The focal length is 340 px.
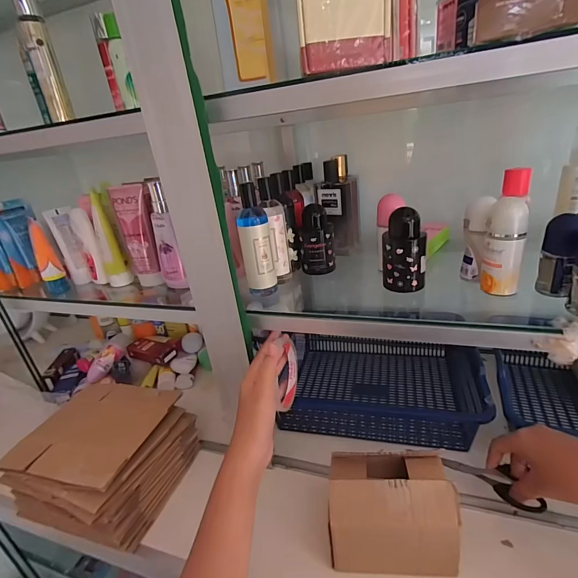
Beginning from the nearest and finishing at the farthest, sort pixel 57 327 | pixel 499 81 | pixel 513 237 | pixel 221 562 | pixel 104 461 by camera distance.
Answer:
pixel 221 562 < pixel 513 237 < pixel 104 461 < pixel 499 81 < pixel 57 327

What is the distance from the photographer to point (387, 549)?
35.1 centimetres

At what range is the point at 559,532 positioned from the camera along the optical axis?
1.202 feet

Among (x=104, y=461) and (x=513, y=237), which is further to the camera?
(x=104, y=461)

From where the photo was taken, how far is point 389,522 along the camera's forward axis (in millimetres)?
348

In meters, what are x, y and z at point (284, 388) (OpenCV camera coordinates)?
(-0.006, 0.137, 0.472)

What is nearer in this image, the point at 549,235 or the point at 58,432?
the point at 549,235

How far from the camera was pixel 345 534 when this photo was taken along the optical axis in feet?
1.167

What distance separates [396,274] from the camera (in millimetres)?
418

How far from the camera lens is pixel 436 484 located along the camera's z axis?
0.345m

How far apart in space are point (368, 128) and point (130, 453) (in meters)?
0.615

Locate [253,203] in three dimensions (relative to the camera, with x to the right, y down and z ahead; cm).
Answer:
(-4.4, -10.9, 43.0)

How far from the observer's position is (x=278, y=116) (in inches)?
22.96

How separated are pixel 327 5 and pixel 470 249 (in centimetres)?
30.6

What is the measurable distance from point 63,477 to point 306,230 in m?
0.446

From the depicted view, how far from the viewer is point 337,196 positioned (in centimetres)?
53.2

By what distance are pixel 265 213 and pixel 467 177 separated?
36.8 centimetres

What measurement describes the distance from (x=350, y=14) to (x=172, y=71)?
0.161m

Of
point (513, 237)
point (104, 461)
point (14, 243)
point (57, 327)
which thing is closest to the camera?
point (513, 237)

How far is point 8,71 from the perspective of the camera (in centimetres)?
67.1

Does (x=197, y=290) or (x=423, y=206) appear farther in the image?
(x=423, y=206)

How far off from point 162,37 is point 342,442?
0.559 meters

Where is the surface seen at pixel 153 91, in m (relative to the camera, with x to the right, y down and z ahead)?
(-0.127, -0.186, 0.320)
